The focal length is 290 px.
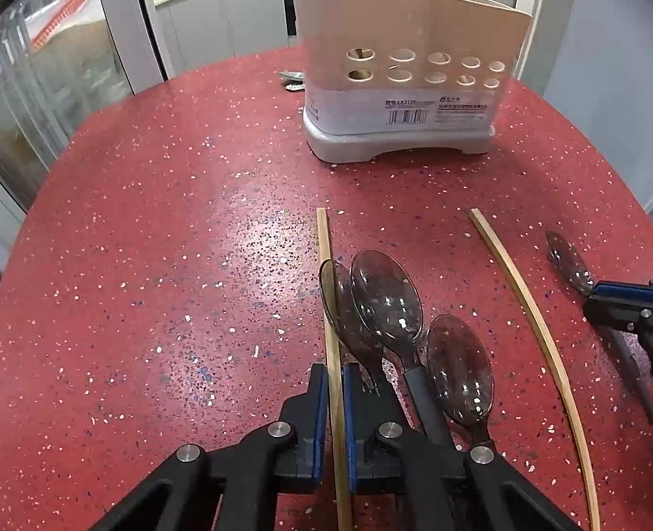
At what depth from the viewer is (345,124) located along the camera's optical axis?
150mm

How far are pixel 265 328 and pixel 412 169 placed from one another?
0.132 m

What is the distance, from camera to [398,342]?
0.103m

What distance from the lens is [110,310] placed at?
0.438 feet

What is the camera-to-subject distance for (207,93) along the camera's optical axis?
0.279 metres

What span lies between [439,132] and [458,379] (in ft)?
0.467

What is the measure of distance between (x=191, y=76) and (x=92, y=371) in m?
0.417

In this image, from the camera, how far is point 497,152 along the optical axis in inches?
7.53

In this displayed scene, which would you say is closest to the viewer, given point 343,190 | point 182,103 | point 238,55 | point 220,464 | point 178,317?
point 220,464

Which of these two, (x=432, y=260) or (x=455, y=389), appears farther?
(x=432, y=260)

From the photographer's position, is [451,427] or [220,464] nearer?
[220,464]

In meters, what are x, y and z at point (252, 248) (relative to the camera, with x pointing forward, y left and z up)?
(0.148, 0.038, 0.009)

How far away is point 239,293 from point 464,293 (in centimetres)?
10.7

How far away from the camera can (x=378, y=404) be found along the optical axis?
0.087 metres

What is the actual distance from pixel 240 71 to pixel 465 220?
34.4cm

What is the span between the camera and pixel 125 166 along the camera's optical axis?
213 mm

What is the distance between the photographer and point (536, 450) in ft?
0.275

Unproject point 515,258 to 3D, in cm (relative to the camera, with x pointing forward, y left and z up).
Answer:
(13.7, -10.4, 0.6)

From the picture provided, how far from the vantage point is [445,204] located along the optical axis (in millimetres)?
159

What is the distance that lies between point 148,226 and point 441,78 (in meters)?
0.194

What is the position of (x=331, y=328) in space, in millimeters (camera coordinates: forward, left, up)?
(117, -2, -26)

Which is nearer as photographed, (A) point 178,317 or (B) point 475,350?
(B) point 475,350

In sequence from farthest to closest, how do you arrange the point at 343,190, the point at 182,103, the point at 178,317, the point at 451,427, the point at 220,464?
1. the point at 182,103
2. the point at 343,190
3. the point at 178,317
4. the point at 451,427
5. the point at 220,464
